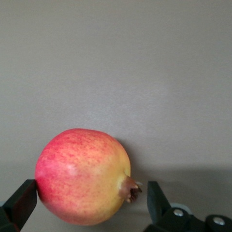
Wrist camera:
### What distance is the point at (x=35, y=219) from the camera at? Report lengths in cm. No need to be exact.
Somewhere near 20 cm.

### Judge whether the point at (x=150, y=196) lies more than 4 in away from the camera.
yes

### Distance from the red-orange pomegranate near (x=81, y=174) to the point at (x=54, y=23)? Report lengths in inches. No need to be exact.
8 in or so.

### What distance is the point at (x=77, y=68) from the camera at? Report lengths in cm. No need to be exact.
Roughly 22 cm.

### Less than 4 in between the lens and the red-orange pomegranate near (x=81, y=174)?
no

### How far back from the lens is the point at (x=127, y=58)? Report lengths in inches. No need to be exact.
Estimated at 8 in.

